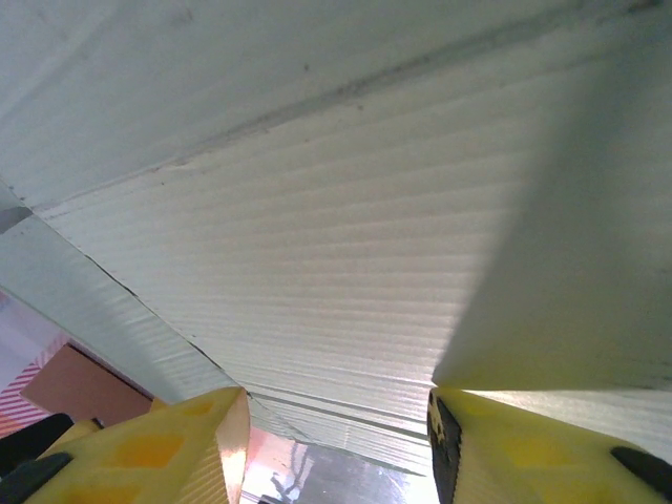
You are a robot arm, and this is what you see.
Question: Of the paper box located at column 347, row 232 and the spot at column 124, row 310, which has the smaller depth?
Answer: paper box located at column 347, row 232

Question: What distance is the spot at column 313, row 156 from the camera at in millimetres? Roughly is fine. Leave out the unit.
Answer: 60

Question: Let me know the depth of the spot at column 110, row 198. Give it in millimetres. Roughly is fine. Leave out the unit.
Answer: 97

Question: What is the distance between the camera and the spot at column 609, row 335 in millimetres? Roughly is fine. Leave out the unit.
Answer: 61

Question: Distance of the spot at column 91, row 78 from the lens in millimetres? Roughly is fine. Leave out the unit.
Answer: 68

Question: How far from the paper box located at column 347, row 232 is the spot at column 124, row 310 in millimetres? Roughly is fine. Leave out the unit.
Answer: 123

